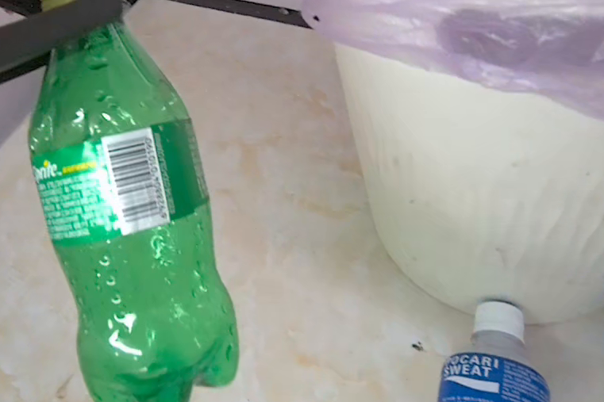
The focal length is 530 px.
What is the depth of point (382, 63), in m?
0.251
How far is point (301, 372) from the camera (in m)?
0.412
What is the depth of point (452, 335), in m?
0.399
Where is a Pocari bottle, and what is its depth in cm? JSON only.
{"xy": [491, 399], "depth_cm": 31.1}
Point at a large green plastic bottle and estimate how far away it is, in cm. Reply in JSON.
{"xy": [110, 132], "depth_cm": 17.8}
